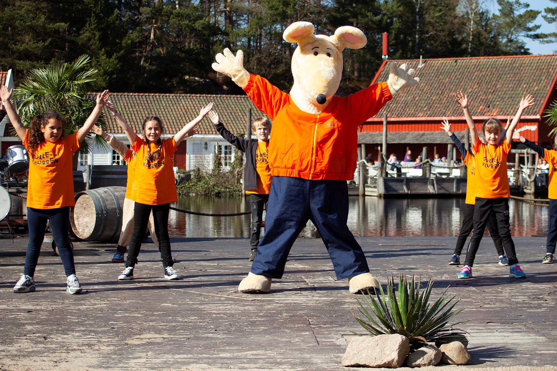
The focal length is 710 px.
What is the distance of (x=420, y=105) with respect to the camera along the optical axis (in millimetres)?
38540

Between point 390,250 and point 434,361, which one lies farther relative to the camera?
point 390,250

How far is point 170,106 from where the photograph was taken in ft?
124

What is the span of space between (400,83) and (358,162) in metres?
24.7

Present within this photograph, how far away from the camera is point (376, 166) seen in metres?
30.9

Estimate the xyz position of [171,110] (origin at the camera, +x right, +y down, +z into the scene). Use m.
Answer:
(-5.61, -3.93, 37.57)

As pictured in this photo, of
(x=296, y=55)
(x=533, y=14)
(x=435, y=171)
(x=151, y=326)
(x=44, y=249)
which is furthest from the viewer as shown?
(x=533, y=14)

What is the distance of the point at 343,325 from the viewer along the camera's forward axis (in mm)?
5446

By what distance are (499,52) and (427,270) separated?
5261 centimetres

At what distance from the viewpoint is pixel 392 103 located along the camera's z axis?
39821 millimetres

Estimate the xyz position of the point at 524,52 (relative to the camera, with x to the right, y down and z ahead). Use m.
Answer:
(20.99, -11.32, 59.38)

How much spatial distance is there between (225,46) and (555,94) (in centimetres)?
2107

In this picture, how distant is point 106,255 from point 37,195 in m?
3.16

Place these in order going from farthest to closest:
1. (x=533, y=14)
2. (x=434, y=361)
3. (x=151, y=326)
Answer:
(x=533, y=14) > (x=151, y=326) > (x=434, y=361)

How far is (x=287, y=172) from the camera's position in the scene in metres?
6.42

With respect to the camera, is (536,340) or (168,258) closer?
(536,340)

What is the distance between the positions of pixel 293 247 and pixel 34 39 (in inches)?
1159

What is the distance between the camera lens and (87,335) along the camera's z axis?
5148 millimetres

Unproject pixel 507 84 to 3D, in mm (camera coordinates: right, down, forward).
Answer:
(12462, -5515, 38001)

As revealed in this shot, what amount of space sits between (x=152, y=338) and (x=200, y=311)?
929 mm

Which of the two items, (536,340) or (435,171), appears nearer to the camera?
(536,340)

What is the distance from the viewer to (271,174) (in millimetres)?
7449

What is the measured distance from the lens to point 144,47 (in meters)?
45.6
